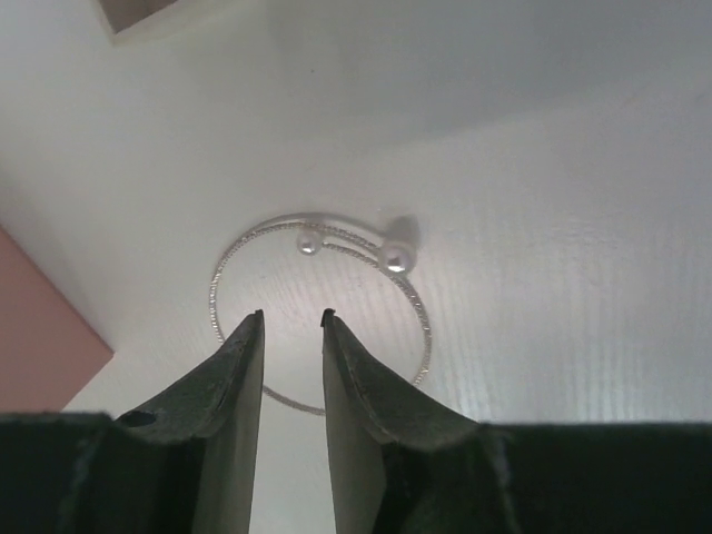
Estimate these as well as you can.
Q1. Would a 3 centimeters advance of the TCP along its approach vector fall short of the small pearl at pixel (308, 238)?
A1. yes

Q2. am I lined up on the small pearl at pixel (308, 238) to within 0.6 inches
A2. no

